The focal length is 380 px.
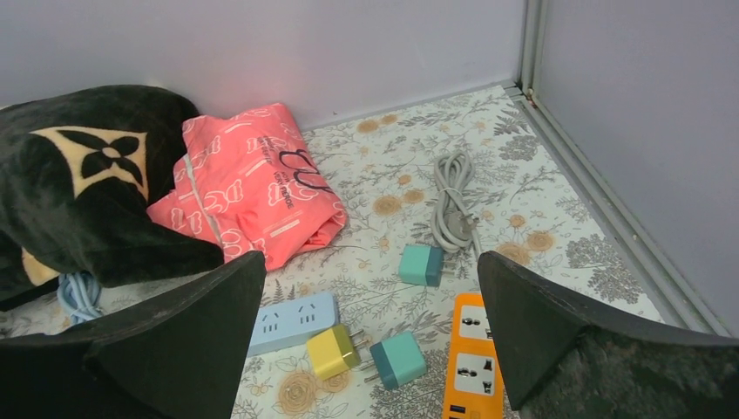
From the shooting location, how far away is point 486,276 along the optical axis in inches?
5.50

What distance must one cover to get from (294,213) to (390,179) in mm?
164

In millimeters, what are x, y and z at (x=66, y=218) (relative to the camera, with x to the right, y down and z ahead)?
(-336, 5, 408)

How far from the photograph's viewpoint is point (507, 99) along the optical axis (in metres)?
0.646

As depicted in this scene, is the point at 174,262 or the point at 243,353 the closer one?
the point at 243,353

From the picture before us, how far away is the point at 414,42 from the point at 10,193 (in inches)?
23.20

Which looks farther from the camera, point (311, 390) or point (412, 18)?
point (412, 18)

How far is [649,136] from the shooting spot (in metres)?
0.424

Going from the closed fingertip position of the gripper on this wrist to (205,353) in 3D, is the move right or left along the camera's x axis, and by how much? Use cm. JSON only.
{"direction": "left", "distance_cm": 4.3}

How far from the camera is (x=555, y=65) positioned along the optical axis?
1.982 feet

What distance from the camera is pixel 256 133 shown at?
0.565 meters

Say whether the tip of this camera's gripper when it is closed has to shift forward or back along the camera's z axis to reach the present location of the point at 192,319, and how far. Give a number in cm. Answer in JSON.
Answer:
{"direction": "back", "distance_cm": 5.8}

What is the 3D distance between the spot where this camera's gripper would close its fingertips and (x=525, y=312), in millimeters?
63

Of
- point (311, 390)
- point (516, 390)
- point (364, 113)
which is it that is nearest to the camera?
point (516, 390)

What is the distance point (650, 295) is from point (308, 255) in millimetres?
389

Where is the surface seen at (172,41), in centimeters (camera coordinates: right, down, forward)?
(-31.3, -27.0, 58.5)

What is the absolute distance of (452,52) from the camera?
0.660 metres

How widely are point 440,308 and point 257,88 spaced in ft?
1.614

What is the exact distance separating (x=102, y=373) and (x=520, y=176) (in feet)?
1.739

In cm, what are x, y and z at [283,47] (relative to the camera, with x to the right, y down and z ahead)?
(-14.7, -27.2, 61.5)

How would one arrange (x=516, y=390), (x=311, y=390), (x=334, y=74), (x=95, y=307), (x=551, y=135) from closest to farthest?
(x=516, y=390)
(x=311, y=390)
(x=95, y=307)
(x=551, y=135)
(x=334, y=74)

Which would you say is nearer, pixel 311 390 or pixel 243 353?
pixel 243 353

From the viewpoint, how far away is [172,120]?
0.611 metres

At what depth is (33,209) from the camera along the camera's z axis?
1.359 feet

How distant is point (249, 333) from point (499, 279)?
0.088 metres

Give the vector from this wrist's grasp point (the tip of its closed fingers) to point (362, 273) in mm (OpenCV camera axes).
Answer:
(-13, 55, 318)

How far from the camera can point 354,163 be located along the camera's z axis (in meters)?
0.612
